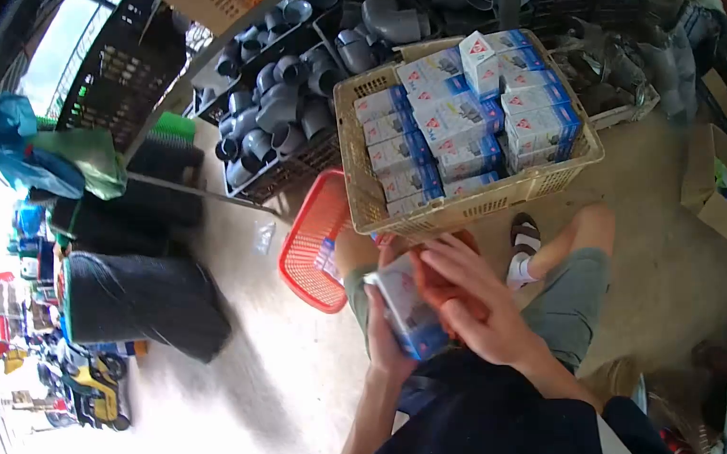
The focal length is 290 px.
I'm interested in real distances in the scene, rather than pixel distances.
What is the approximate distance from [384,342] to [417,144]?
1.491 ft

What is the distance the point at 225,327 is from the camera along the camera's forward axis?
1.403 meters

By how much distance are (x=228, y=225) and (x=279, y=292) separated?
19.37 inches

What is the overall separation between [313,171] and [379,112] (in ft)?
1.587

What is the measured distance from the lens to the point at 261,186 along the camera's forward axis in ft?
3.794

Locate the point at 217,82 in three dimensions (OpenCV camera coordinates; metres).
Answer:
(-0.387, -0.380, 0.625)

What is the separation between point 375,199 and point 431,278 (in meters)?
0.387

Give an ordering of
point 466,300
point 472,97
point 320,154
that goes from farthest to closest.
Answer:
point 320,154
point 472,97
point 466,300

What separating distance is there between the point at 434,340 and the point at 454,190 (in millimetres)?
365

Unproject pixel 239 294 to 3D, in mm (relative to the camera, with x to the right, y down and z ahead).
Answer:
(-641, 333, 1379)

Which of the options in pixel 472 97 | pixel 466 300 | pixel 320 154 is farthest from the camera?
pixel 320 154

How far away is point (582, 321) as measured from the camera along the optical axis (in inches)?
15.75

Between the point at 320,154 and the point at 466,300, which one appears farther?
the point at 320,154

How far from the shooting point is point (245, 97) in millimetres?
1074

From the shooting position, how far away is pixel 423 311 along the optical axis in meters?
0.343

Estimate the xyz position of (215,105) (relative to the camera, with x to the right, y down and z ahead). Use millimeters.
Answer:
(-753, -617, 1251)

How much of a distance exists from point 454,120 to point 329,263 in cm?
78.2

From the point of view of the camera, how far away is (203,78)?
617mm

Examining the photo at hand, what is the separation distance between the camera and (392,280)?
336 mm

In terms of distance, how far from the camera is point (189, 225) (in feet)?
5.027

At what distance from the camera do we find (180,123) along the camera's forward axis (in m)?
1.443
